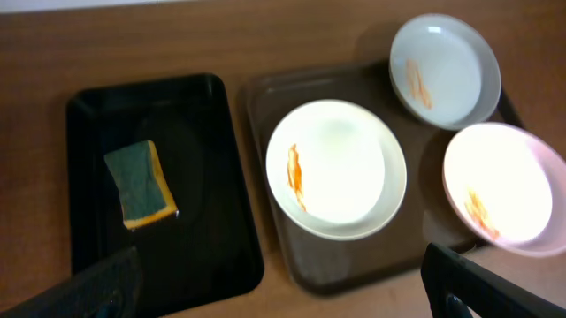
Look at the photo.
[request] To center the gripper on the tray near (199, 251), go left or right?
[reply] left
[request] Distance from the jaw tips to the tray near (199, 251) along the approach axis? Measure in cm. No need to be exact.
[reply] 19
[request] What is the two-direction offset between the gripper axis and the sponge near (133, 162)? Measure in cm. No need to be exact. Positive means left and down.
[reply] (17, 8)
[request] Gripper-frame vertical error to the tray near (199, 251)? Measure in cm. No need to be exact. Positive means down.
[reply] 17
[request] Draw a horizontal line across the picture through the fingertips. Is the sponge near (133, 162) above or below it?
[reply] above
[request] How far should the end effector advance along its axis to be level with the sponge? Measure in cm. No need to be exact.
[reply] 23
